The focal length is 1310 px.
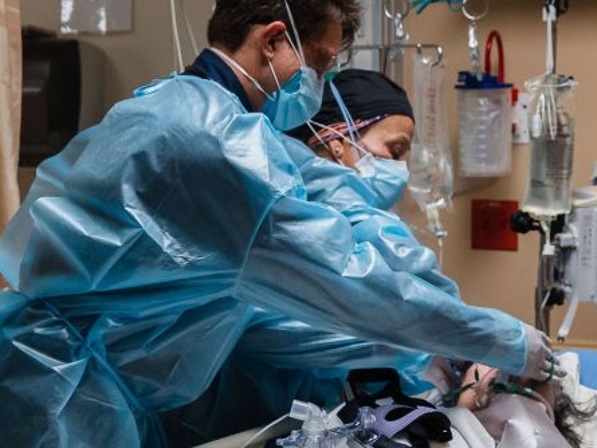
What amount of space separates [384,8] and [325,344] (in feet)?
5.22

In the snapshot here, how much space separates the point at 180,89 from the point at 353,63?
1.60 metres

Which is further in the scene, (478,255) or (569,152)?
(478,255)

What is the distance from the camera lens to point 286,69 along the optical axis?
219cm

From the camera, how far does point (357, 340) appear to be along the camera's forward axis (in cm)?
198

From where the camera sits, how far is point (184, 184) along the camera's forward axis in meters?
1.78

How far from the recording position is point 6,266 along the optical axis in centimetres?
202

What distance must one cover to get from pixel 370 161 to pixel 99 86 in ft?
4.76

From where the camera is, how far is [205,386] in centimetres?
194

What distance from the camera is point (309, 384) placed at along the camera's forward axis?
216 cm

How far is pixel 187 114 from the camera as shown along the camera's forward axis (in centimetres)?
180

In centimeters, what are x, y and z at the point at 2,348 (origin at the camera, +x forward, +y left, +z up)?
(194, 44, -18)

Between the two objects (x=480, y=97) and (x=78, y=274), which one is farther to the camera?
(x=480, y=97)

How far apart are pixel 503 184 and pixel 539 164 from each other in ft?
3.24

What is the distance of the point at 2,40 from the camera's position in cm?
252

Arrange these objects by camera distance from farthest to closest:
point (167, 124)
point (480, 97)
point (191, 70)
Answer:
point (480, 97) > point (191, 70) > point (167, 124)

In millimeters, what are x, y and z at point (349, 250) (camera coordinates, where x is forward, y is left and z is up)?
(1794, -70, -36)

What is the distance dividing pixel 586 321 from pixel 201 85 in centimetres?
170

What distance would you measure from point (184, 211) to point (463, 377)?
0.67 m

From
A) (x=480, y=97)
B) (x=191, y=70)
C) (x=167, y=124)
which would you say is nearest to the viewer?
(x=167, y=124)

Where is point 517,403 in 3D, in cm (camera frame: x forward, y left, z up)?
(208, -35, -29)

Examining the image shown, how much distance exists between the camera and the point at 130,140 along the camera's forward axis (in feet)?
5.94

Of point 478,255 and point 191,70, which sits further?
point 478,255
